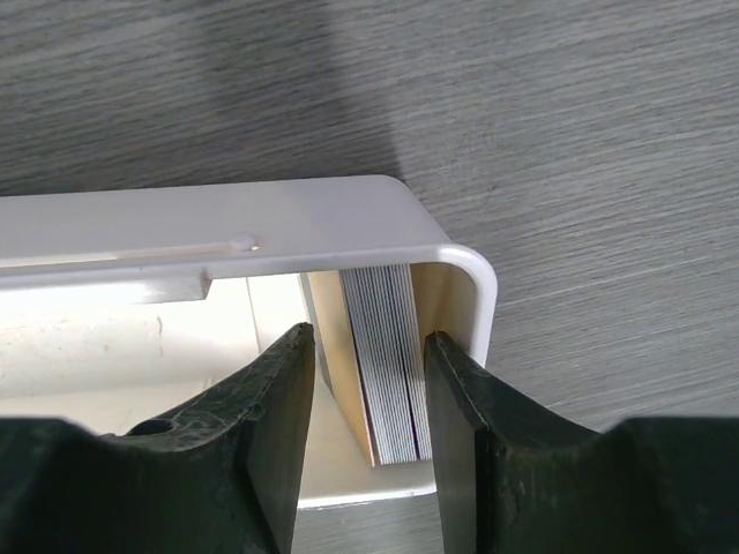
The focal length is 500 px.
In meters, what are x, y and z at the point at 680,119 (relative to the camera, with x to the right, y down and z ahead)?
(0.107, -0.054, 0.168)

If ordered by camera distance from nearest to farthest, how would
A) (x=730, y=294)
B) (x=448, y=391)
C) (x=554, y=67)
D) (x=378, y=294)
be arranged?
(x=448, y=391) < (x=378, y=294) < (x=554, y=67) < (x=730, y=294)

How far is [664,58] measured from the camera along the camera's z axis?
156 millimetres

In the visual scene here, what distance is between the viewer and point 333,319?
0.155 metres

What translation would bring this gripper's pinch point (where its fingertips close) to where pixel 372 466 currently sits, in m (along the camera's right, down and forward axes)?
(0.001, 0.043, 0.008)

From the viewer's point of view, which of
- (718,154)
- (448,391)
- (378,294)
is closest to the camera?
(448,391)

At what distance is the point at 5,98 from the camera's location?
0.142 metres

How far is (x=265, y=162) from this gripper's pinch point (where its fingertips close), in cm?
6.4

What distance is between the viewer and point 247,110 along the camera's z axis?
0.495 feet

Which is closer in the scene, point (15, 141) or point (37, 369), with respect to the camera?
point (15, 141)

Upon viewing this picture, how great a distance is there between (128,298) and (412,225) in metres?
0.065

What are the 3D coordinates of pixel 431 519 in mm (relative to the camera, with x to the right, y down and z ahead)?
(37, 145, 295)

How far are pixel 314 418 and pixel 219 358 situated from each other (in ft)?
0.153

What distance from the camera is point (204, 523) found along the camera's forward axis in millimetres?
60

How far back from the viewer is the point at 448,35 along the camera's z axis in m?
0.145

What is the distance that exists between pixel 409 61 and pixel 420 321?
0.253 feet

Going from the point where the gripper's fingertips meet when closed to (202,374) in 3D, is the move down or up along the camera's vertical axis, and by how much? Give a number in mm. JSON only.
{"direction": "down", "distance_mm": 21}

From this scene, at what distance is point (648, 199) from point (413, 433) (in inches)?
4.86

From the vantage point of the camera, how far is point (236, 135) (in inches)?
6.08

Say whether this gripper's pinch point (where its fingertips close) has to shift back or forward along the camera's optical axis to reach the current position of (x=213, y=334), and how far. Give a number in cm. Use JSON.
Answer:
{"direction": "forward", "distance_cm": 4.1}

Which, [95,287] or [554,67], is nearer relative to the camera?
[95,287]

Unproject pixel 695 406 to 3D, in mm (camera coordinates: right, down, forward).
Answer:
(174, 69, 260)

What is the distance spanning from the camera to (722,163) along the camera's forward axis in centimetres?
17.9

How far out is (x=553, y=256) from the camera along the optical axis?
194 millimetres

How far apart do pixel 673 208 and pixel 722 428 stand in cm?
18.3

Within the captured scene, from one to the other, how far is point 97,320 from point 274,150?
0.091 m

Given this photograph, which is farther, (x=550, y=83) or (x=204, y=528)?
(x=550, y=83)
